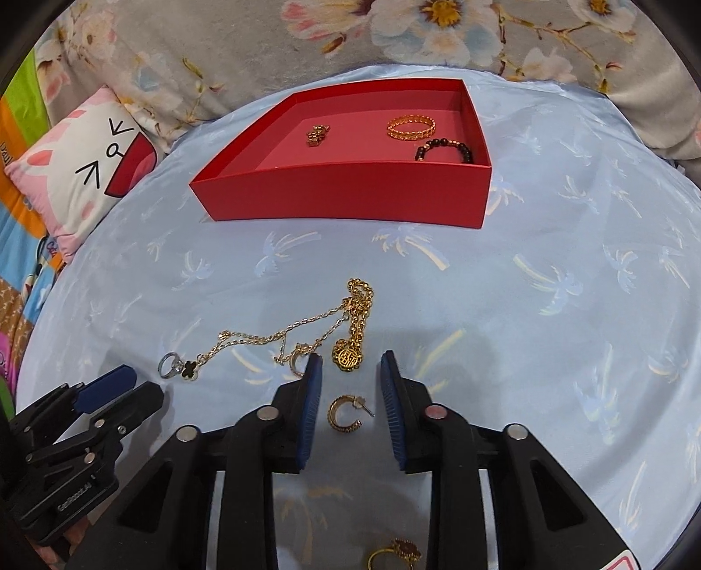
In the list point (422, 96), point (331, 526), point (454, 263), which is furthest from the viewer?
point (422, 96)

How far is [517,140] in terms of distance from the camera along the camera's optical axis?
213 millimetres

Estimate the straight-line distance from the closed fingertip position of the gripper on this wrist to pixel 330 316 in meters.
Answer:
0.036

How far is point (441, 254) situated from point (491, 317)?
0.052 m

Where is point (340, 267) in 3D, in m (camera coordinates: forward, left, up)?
(0.172, 0.007, 0.017)

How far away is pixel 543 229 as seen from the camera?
158 millimetres

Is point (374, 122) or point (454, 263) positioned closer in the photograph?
point (454, 263)

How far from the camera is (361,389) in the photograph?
0.125 m

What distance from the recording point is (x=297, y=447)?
68mm

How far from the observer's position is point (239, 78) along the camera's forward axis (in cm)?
38.1

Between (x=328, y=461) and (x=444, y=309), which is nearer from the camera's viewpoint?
(x=328, y=461)

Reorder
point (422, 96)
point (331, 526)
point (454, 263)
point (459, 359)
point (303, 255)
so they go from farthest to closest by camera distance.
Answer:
1. point (422, 96)
2. point (303, 255)
3. point (454, 263)
4. point (459, 359)
5. point (331, 526)

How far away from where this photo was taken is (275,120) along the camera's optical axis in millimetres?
295

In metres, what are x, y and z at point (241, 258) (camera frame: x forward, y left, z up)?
(0.197, 0.086, 0.028)

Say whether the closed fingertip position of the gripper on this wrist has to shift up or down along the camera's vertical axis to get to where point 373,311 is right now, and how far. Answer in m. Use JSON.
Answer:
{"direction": "up", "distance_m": 0.028}

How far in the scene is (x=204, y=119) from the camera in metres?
0.465

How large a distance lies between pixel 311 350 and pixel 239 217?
153mm

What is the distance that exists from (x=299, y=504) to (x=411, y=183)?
0.608 feet

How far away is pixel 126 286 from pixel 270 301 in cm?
19.9

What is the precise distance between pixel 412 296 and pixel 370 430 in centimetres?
7.6

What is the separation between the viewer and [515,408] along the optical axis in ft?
0.337

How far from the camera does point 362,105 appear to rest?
314 mm

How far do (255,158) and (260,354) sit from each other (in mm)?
243

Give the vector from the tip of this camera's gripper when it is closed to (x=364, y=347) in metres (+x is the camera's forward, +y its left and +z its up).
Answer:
(0.008, -0.005, 0.009)

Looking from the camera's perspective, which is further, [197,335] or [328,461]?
[197,335]

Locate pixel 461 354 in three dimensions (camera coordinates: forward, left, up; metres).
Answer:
(0.125, -0.054, -0.030)

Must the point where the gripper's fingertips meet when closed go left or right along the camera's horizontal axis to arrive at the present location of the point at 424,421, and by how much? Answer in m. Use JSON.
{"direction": "right", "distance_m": 0.021}
